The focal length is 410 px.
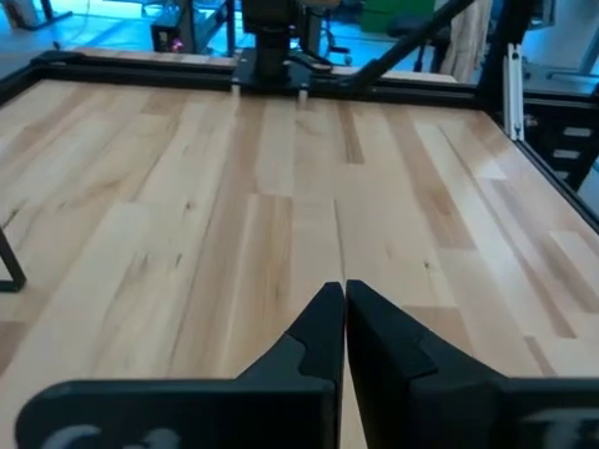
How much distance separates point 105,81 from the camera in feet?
2.14

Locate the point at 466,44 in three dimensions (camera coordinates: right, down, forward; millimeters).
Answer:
(975, -1054, 2342)

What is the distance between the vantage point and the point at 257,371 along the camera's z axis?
0.06 metres

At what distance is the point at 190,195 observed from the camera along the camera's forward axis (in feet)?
1.37

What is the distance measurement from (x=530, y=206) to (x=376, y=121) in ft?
0.84

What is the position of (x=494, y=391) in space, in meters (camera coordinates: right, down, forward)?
(0.019, 0.016, 0.038)

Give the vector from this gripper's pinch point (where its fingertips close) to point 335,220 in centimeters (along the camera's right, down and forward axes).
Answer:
(2.4, -2.5, 29.2)

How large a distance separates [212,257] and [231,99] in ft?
1.20

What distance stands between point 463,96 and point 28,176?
2.103 ft

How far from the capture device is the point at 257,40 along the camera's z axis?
625 millimetres

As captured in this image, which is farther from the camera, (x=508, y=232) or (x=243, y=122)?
(x=243, y=122)

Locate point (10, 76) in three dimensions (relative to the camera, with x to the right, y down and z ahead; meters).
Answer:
(-0.424, -0.217, 0.597)

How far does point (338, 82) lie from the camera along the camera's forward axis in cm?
66.5

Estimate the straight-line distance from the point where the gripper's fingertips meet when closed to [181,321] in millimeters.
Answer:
209

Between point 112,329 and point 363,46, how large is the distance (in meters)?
4.03

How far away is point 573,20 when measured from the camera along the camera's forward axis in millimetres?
3296

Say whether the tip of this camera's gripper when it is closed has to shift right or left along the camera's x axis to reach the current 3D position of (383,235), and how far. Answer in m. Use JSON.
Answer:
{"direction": "right", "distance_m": 0.069}

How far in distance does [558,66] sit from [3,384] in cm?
429.7

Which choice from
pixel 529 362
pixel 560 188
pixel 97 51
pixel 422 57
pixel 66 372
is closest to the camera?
pixel 66 372

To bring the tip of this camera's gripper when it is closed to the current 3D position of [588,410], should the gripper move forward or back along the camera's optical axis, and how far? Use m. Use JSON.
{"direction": "back", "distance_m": 0.074}

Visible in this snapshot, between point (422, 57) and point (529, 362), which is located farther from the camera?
point (422, 57)

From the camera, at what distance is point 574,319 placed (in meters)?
0.32

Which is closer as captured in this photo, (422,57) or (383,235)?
(383,235)

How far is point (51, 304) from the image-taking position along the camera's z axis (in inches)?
11.49

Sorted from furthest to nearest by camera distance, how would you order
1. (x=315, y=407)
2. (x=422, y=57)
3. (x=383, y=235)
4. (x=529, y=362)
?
(x=422, y=57), (x=383, y=235), (x=529, y=362), (x=315, y=407)

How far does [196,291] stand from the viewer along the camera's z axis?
31.3 centimetres

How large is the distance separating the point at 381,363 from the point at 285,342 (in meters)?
0.02
